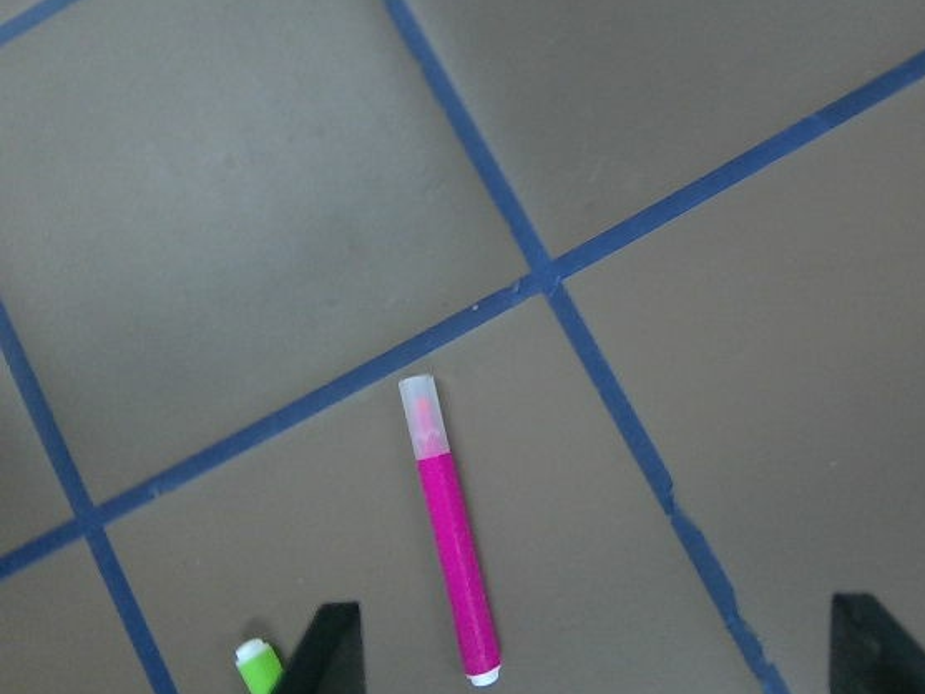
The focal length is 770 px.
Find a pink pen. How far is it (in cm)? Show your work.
Pixel: (455, 547)
Edges: (416, 378), (487, 685)
Span in the image = √((487 - 416)² + (685 - 378)²) = 315 px
Actual span ≈ 13.3 cm
Distance from the camera = focal length × actual span / span in the image = 770 × 13.3 / 315 = 32.5 cm
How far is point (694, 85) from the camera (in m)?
0.34
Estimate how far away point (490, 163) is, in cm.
34.8
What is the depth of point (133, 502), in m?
0.35
